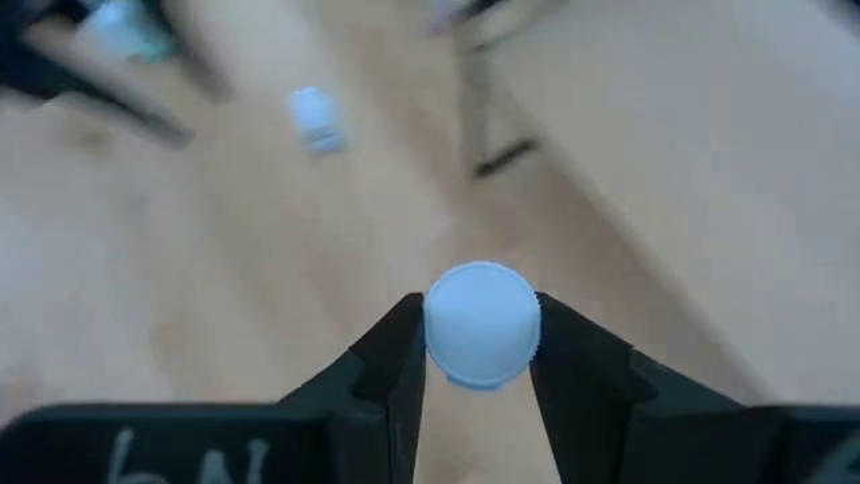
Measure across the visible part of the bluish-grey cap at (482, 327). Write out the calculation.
Physical size ≈ 2.7 cm
Opposite edges: (482, 261), (482, 389)
Size in pixels = 389 - 261 = 128 px
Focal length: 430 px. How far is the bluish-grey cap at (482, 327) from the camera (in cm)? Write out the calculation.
Distance from the camera = focal length × physical size / size in pixels = 430 × 2.7 / 128 = 9.1 cm
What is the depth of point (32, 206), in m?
0.425
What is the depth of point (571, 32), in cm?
26.7
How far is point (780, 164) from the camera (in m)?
0.231
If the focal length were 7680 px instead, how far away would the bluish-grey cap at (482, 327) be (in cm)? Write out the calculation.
Distance from the camera = focal length × physical size / size in pixels = 7680 × 2.7 / 128 = 162.0 cm
